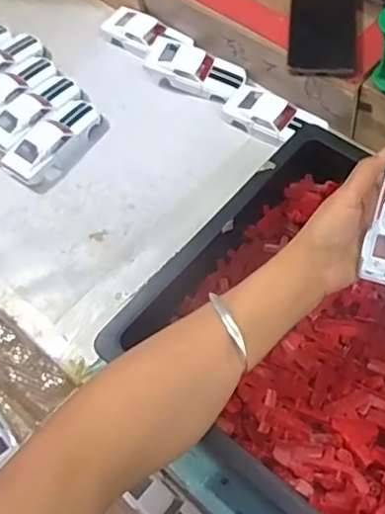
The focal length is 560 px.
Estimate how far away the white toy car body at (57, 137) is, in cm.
69.5
